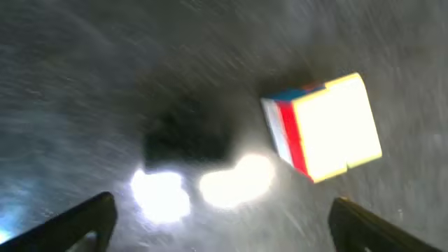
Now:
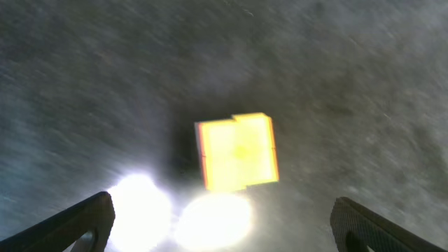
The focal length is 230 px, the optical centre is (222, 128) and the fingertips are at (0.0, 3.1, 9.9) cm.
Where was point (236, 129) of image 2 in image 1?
[328, 99]
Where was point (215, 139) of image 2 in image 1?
[305, 117]
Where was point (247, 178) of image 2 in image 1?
[351, 158]
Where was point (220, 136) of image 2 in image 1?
[314, 113]
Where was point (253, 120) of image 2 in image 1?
[347, 83]
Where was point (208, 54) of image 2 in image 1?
[257, 13]
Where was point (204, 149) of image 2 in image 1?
[296, 132]
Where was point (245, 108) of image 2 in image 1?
[311, 69]
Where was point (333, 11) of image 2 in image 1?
out of view
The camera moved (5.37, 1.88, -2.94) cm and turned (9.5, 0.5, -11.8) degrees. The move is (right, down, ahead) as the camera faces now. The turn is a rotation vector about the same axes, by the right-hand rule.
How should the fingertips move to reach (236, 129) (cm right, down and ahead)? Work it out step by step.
Match in image 1: (328, 99)
Lens distortion: small
Without the rotation = (328, 99) rotated by (-9.5, -0.5, 11.8) degrees = (325, 159)
Parallax in x = 325 - 236 = 89 px
Pixels from centre = 325 - 222 = 103 px
Depth = (focal length × move right - pixels from centre × move ahead) / parallax = (230 × 5.37 - 103 × (-2.94)) / 89 = (1235.1 - (-302.82)) / 89 = 1537.92 / 89 = 17.3 cm
Right of the camera = (x - centre x) × depth / focal length = (236 - 222) × 17.3 / 230 = 1.1 cm
Down from the camera = (y - centre y) × depth / focal length = (129 - 128) × 17.3 / 230 = 0.1 cm
From the fingertips = (right, down, depth) - fingertips = (1.1, 0.1, 17.3) - (0.0, 3.1, 9.9) = (1.1, -3.0, 7.4) cm
Between the fingers? no
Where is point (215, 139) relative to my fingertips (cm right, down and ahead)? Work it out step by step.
Match in image 1: (305, 117)
Lens distortion: small
Without the rotation = (305, 117) rotated by (-9.5, -0.5, 11.8) degrees = (300, 172)
Parallax in x = 300 - 215 = 85 px
Pixels from centre = 300 - 222 = 78 px
Depth = (focal length × move right - pixels from centre × move ahead) / parallax = (230 × 5.37 - 78 × (-2.94)) / 85 = (1235.1 - (-229.32)) / 85 = 1464.42 / 85 = 17.2 cm
Right of the camera = (x - centre x) × depth / focal length = (215 - 222) × 17.2 / 230 = -0.5 cm
Down from the camera = (y - centre y) × depth / focal length = (139 - 128) × 17.2 / 230 = 0.8 cm
From the fingertips = (right, down, depth) - fingertips = (-0.5, 0.8, 17.2) - (0.0, 3.1, 9.9) = (-0.5, -2.3, 7.3) cm
Between the fingers? no
